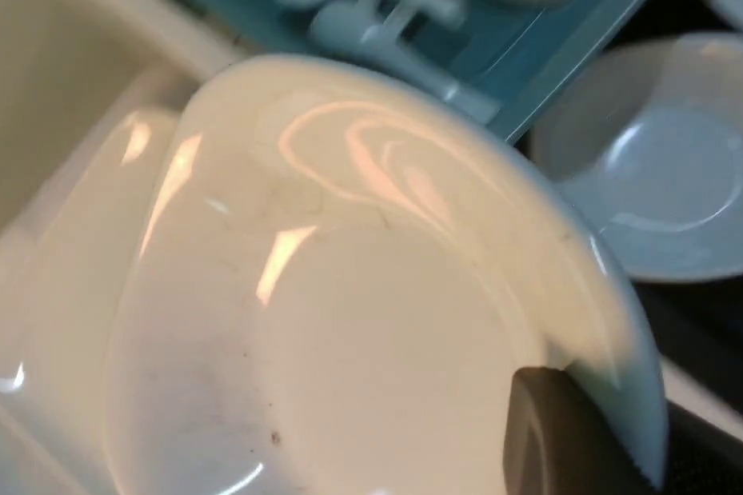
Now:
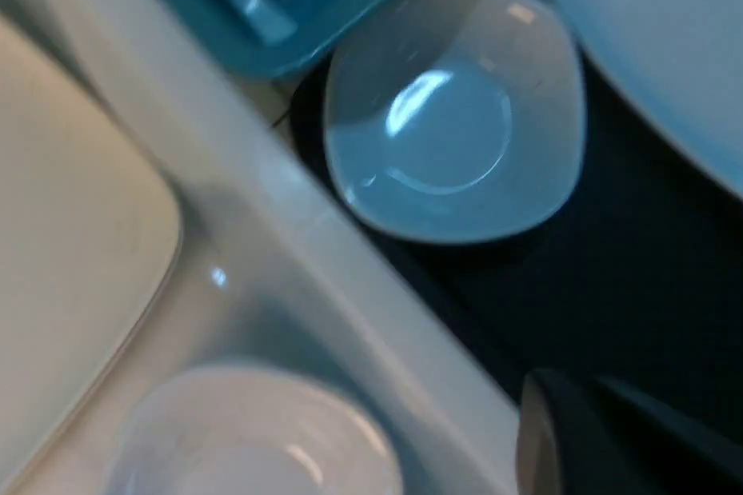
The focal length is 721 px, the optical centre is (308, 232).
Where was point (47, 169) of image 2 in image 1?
hidden
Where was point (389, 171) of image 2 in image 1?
[618, 217]
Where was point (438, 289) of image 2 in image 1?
[692, 333]
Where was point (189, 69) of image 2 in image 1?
hidden
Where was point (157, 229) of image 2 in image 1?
hidden
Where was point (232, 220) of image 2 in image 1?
hidden
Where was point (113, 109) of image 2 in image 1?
hidden
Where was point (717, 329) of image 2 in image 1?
out of view
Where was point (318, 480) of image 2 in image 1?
out of view
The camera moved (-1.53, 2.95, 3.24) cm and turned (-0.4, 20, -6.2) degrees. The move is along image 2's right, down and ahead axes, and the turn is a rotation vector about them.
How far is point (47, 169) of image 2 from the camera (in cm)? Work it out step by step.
Same point in image 1: hidden, so can't triangulate
Depth by eye ≈ 34.6 cm
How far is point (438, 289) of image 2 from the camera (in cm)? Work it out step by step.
Same point in image 1: (692, 333)
Lens distortion: small
Without the rotation = (692, 333) rotated by (0.4, -20, 6.2) degrees = (399, 341)
Shift in y = 341 - 289 = 52 px
Pixels from centre = 341 - 232 = 109 px
Depth = (focal length × move down - pixels from centre × move ahead) / shift = (721 × 2.95 - 109 × 3.24) / 52 = (2126.95 - 353.16) / 52 = 1773.79 / 52 = 34.1 cm
